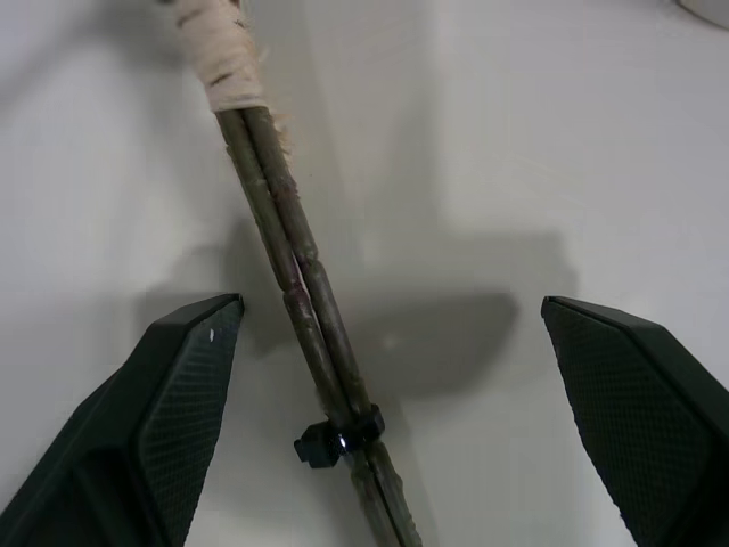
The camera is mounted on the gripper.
What depth does the camera see the spot at (363, 298) at? Measure in metres. Reply in plain English.

The depth of the spot at (363, 298) is 0.109m.

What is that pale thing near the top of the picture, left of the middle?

It's a light, cloth-like wrapping around the pair of thin rods.

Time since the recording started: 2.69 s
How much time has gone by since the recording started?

2.69 s

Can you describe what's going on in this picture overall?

Two thin, dark greenish-brown rods lie side by side over a pale, smooth surface, held together by a black tie and a light-coloured wrapping. A dark gripper finger with a textured pad sits on each side of the view, and soft shadows fall across the surface.

What's the z-distance of the spot at (652, 327) from the camera? Measure in metres. Reply in plain English.

Along the camera's viewing axis, the spot at (652, 327) is 0.075m out.

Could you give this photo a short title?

Two bound rods between dark gripper fingers.

Estimate depth: the bound stems seen at (299, 286). Measure in metres. Reply in plain English.

The depth at the bound stems seen at (299, 286) is 0.087m.

Depth to the pale wrap seen at (229, 58), please. Measure in metres. Reply in plain English.

The pale wrap seen at (229, 58) lies at roughly 0.081m from the camera.

